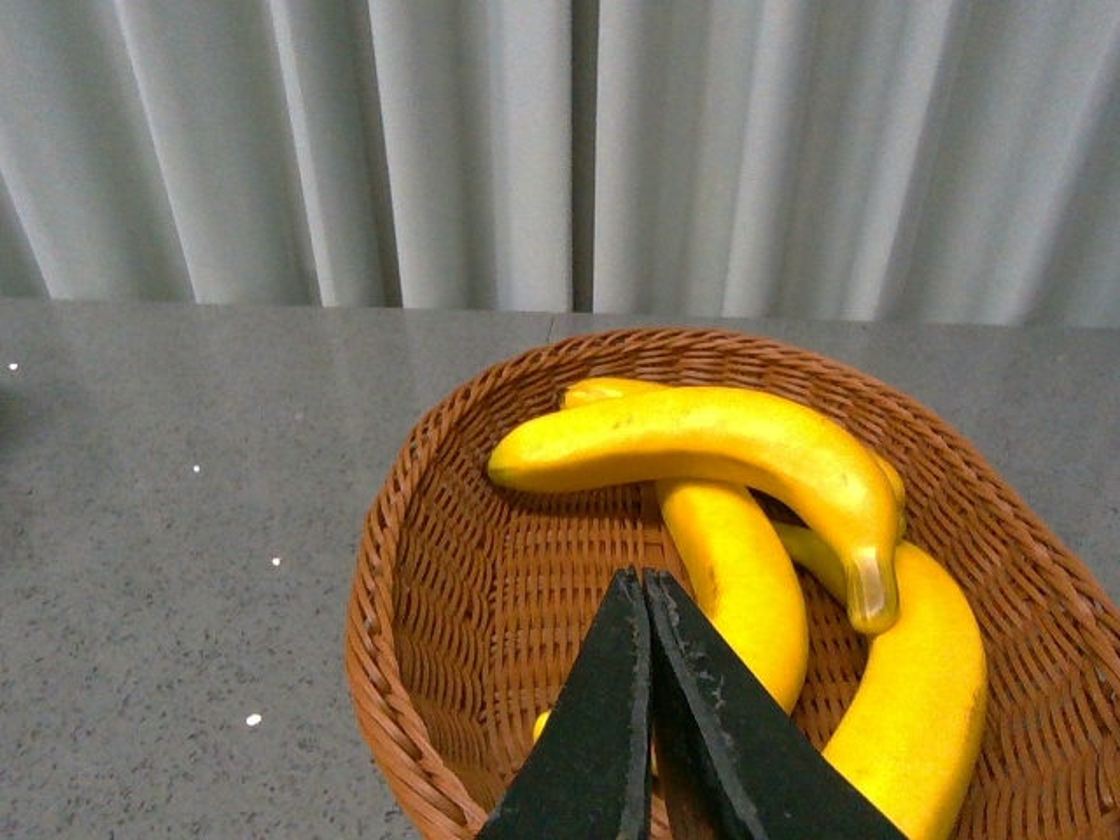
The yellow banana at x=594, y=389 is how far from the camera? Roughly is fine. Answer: 38 cm
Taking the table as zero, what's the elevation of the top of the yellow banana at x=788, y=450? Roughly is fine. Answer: 9 cm
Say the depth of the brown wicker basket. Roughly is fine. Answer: 30 cm
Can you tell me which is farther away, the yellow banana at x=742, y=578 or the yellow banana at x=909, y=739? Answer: the yellow banana at x=742, y=578
